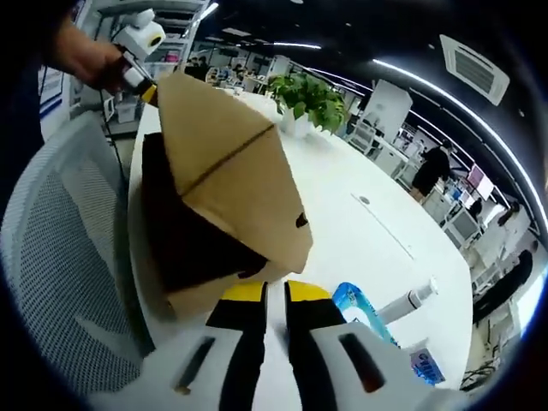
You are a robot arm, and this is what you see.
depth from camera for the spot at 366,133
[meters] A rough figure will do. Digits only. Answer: 2.92
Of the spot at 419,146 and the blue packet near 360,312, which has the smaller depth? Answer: blue packet near 360,312
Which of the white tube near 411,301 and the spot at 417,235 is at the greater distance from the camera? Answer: spot at 417,235
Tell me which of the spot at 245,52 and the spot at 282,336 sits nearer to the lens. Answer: spot at 282,336
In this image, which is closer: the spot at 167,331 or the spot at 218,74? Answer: spot at 167,331
